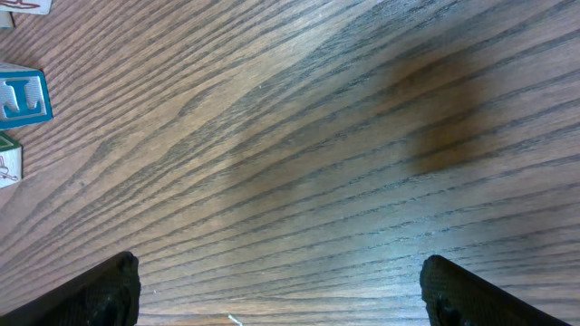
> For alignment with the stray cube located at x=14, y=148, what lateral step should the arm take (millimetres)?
181 mm left
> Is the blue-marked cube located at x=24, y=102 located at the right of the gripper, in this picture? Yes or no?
No
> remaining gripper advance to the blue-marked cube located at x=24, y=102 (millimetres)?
87 mm
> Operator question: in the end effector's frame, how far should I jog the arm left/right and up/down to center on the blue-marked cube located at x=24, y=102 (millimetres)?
146 mm left; 34 mm up
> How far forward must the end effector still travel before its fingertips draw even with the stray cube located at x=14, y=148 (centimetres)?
10.6 cm
